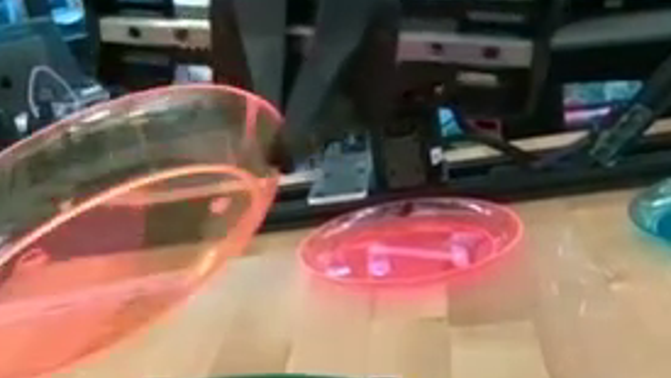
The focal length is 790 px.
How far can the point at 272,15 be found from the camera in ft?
0.96

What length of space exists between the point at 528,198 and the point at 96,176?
1.731ft

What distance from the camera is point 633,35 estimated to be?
2.984 ft

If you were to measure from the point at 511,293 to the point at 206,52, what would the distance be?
0.27m

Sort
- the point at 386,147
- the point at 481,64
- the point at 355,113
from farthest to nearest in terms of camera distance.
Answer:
the point at 386,147
the point at 481,64
the point at 355,113

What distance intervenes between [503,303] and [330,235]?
179 mm

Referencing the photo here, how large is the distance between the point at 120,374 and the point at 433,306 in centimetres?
20.2

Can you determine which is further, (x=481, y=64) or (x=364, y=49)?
(x=481, y=64)

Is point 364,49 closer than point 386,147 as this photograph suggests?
Yes

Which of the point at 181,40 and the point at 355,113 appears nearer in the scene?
the point at 355,113

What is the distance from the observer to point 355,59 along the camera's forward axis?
0.913ft

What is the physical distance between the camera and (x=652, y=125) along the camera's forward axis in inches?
28.43

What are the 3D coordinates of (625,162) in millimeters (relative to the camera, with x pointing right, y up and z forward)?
(218, 18, 659)

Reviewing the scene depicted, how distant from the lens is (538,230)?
1.971 ft

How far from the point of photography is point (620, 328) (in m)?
0.45

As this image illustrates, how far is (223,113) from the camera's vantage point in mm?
215

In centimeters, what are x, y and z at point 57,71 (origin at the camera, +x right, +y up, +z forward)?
(-75.7, 32.3, 210.1)

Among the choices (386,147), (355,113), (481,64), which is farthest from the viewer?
(386,147)

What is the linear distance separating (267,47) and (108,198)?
0.12 metres

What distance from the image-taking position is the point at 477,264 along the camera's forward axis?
54.8 cm

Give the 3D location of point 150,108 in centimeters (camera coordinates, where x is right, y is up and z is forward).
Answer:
(-4.7, 2.0, 19.6)

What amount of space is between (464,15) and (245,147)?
0.443ft

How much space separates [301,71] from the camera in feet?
0.89
